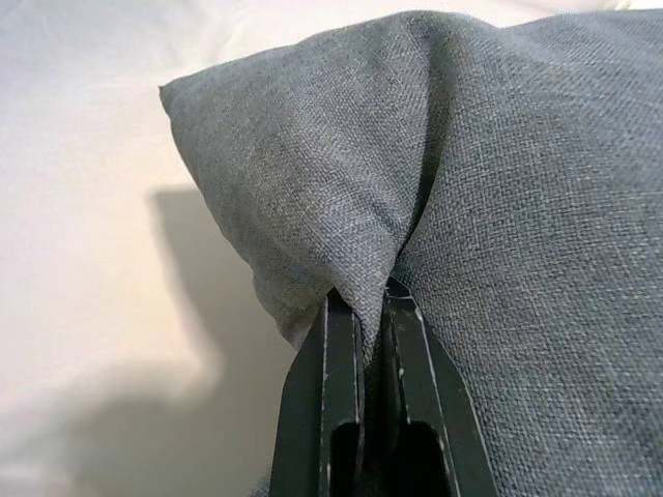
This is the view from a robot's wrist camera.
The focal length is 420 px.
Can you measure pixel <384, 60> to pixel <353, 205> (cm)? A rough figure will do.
4
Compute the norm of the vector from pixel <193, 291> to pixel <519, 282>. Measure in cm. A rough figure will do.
25
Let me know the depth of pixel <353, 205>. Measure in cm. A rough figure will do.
10
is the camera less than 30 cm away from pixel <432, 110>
yes
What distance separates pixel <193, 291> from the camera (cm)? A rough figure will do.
29
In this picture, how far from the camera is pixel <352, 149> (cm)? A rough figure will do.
10
